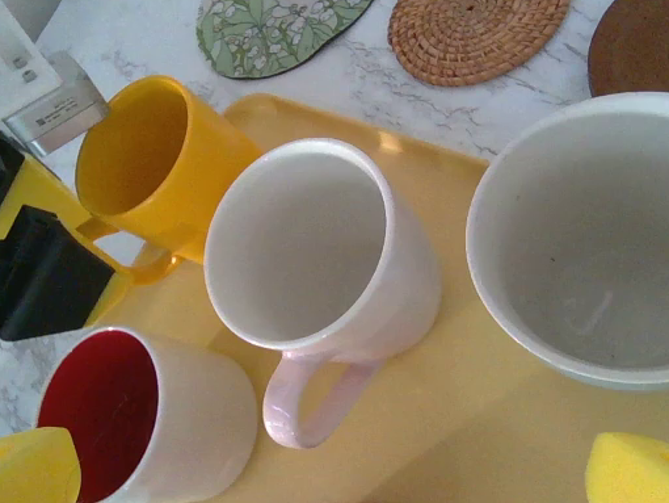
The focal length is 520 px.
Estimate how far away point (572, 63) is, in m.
0.27
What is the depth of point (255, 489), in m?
0.28
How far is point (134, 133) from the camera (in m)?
0.29
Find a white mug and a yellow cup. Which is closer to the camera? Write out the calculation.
White mug: pixel (322, 272), depth ≈ 26.2 cm
Yellow cup: pixel (159, 164), depth ≈ 30.4 cm
Compare the depths: 26.2 < 30.4
Answer: white mug
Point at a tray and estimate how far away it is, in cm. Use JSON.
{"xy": [467, 436], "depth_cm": 23.6}
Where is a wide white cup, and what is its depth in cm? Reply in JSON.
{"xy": [608, 227], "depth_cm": 21.0}
